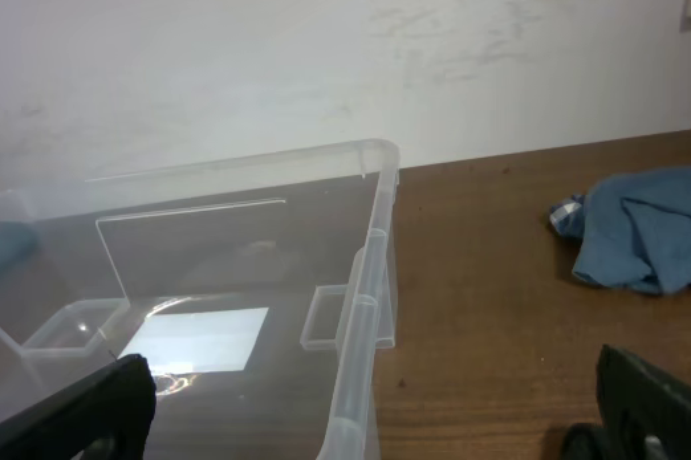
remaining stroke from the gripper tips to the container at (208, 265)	11 inches
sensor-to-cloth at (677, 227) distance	13 inches
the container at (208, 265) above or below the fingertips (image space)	Above
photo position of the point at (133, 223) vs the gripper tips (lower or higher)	Higher
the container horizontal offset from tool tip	6 inches to the left
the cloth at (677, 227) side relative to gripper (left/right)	Right
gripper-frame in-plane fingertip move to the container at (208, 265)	6 inches to the left; 6 inches down
